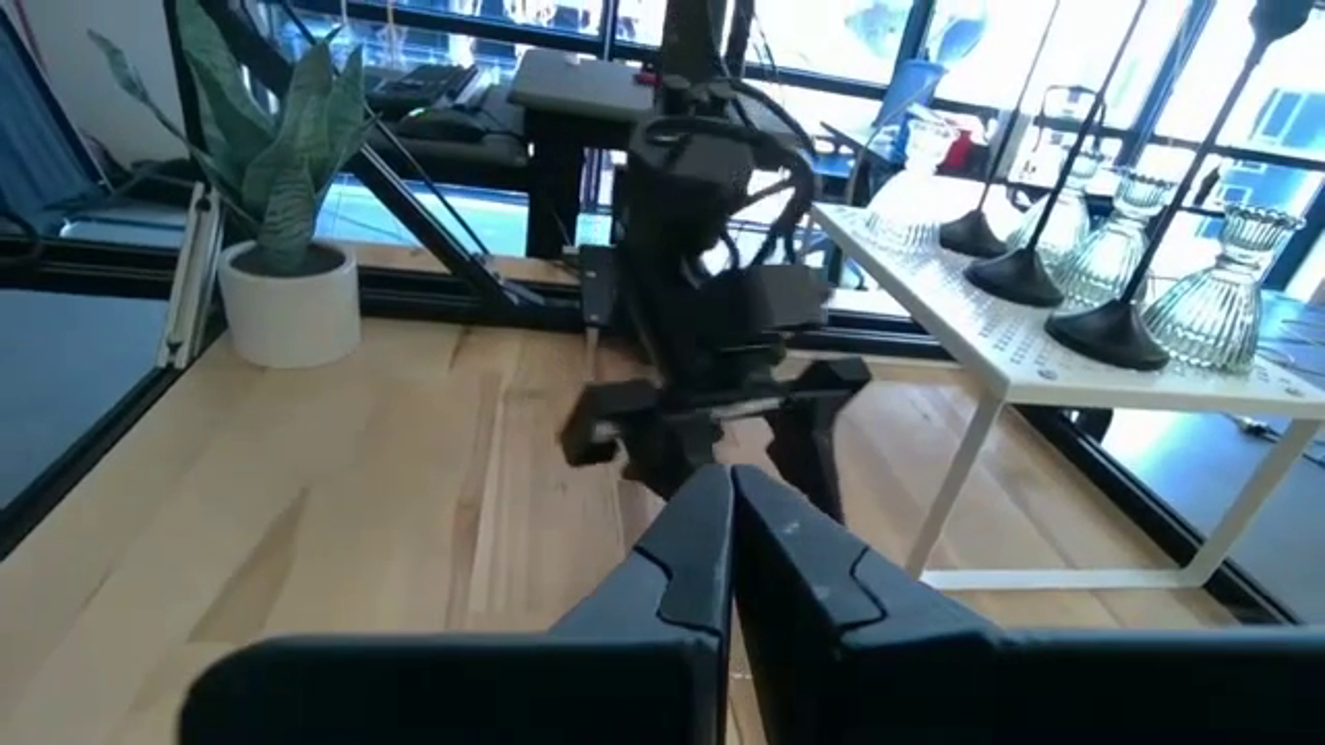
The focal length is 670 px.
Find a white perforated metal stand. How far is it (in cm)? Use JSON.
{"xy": [1027, 371], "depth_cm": 35.4}
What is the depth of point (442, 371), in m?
0.547
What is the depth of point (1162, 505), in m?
0.511
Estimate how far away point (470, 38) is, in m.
3.040
